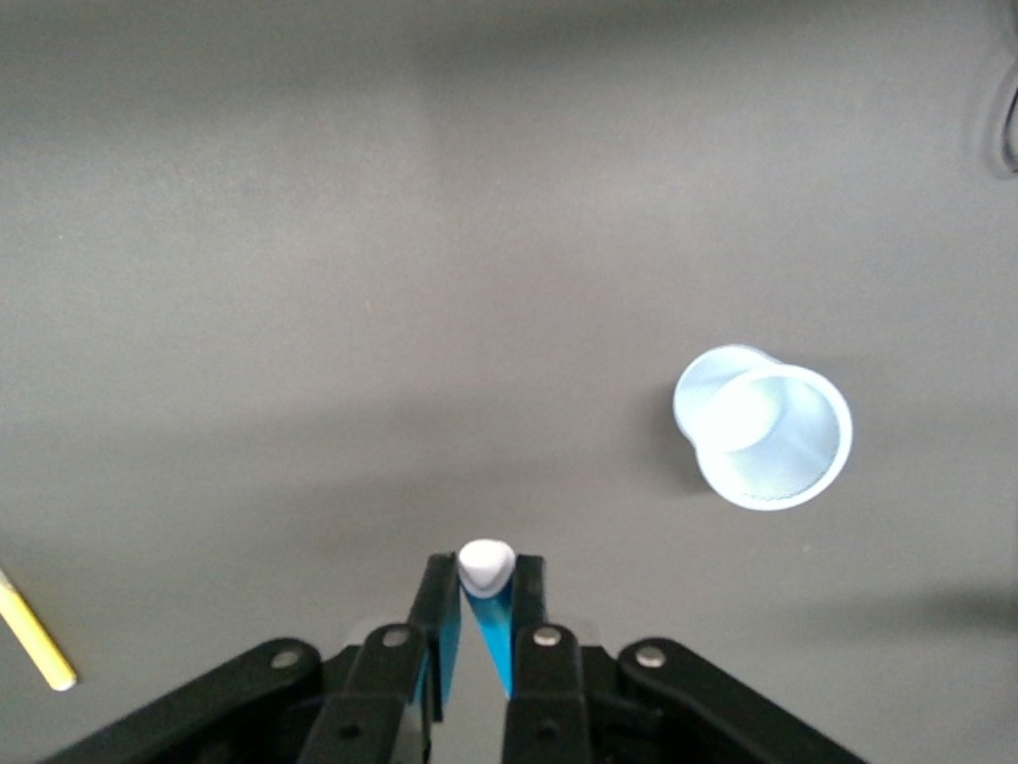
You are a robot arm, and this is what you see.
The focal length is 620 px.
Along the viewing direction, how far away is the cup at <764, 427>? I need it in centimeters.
approx. 45.1 cm
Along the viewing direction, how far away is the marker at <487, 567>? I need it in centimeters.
approx. 14.9 cm
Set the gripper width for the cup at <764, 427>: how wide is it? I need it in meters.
approx. 0.123 m
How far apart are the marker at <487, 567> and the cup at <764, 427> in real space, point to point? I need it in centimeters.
approx. 35.7 cm
